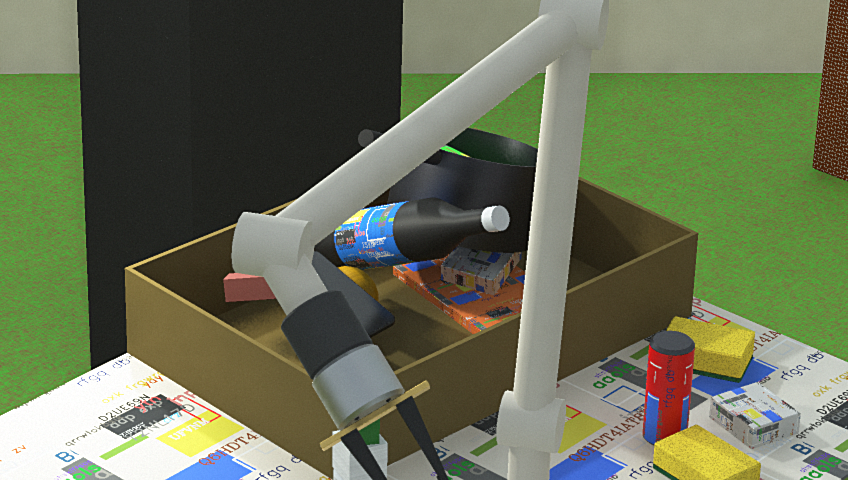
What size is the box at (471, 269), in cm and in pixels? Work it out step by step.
Physical size ≈ 8.7 cm
Edges: (441, 267), (509, 273)
Size in pixels = √((509 - 441)² + (273 - 267)²) = 68 px
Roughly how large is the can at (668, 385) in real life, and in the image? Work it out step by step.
Physical size ≈ 12.6 cm
Edges: (665, 437), (673, 331)
Size in pixels = √((673 - 665)² + (437 - 331)²) = 106 px
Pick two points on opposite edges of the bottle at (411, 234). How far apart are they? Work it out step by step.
Physical size ≈ 7.3 cm
Edges: (406, 202), (416, 261)
Size in pixels = √((416 - 406)² + (261 - 202)²) = 60 px
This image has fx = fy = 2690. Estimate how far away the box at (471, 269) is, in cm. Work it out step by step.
Depth = focal length · physical size / size in pixels = 2690 · 8.7 / 68 = 344.2 cm
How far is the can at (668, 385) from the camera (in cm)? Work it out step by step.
Depth = focal length · physical size / size in pixels = 2690 · 12.6 / 106 = 319.8 cm
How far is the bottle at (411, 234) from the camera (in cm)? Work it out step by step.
Depth = focal length · physical size / size in pixels = 2690 · 7.3 / 60 = 327.3 cm
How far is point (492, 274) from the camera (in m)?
3.437
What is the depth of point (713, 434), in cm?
312.7
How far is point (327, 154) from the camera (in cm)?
471.6
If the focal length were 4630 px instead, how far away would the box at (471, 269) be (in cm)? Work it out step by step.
Depth = focal length · physical size / size in pixels = 4630 · 8.7 / 68 = 592.4 cm
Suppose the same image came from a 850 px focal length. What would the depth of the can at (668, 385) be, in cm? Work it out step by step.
Depth = focal length · physical size / size in pixels = 850 · 12.6 / 106 = 101.0 cm
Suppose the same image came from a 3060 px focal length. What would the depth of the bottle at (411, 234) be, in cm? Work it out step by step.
Depth = focal length · physical size / size in pixels = 3060 · 7.3 / 60 = 372.3 cm
